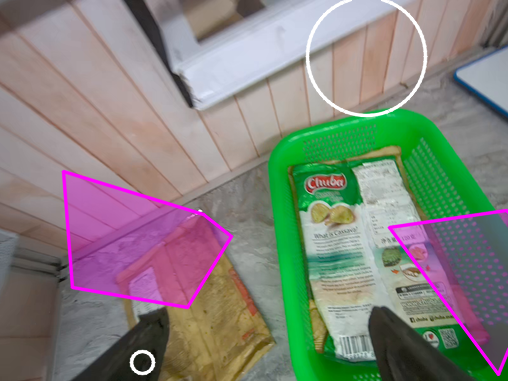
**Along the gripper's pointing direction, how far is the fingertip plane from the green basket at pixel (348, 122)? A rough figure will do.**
Around 12 inches.

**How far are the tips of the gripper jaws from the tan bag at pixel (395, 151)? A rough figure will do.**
Around 15 inches.

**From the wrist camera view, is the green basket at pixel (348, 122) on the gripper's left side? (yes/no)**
No.

